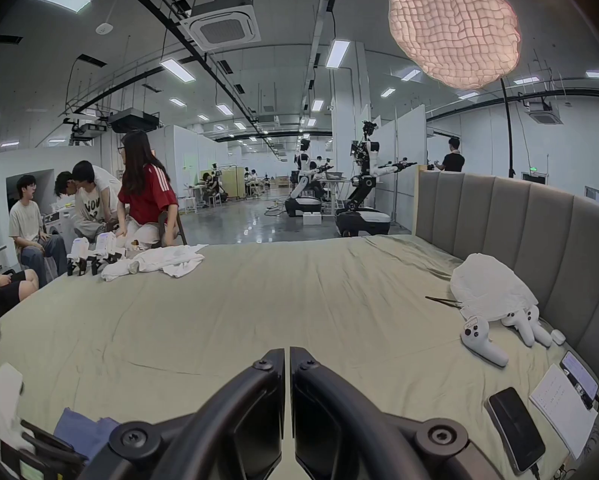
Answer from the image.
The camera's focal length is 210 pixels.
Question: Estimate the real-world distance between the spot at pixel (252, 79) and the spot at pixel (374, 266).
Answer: 7.84 m

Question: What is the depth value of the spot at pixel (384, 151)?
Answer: 3.56 m

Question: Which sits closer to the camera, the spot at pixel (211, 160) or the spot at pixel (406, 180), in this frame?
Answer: the spot at pixel (406, 180)

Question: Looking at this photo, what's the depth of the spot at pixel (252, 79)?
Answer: 5.93 m

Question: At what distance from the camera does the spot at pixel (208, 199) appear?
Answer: 6.42 m

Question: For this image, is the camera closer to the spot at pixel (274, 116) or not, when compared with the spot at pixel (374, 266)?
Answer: no

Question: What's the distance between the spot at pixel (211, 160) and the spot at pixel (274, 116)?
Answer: 2.76 m

